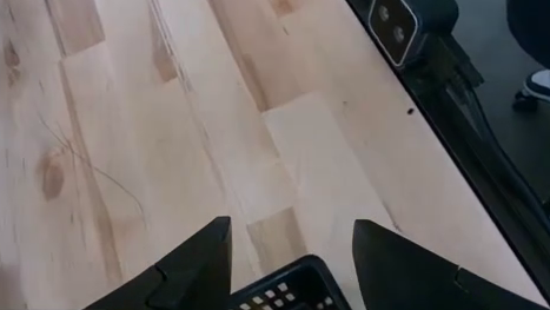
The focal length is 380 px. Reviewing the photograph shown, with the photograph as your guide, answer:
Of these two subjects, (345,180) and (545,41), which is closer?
(345,180)

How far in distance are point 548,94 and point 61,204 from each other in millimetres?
1192

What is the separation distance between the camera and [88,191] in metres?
0.258

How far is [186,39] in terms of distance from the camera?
0.986 ft

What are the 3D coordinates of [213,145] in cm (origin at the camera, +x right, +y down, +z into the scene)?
(-4.2, -0.6, 26.1)

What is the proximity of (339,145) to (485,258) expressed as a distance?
106 millimetres

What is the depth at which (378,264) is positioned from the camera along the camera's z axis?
3.50 inches

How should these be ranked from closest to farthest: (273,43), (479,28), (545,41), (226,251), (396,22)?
1. (226,251)
2. (396,22)
3. (273,43)
4. (545,41)
5. (479,28)

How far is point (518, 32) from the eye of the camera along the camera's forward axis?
30.36 inches

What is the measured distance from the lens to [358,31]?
0.935ft

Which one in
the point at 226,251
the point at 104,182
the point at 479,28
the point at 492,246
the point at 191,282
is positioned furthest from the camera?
the point at 479,28

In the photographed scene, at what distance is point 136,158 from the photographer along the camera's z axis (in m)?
0.264

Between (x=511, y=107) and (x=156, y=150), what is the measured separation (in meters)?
1.183

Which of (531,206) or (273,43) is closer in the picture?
(531,206)

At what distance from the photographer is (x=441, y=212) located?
0.227 m

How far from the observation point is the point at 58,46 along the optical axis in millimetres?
313

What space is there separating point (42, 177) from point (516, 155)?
3.868 feet

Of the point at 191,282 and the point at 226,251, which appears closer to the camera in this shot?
the point at 191,282

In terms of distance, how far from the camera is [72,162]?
0.881 feet

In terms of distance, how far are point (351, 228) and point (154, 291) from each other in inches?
7.11

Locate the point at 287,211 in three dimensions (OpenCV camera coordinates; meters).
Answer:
(0.008, 0.035, 0.238)

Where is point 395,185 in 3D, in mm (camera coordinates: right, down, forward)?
(73, 19, 237)

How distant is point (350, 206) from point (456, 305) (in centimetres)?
17.4
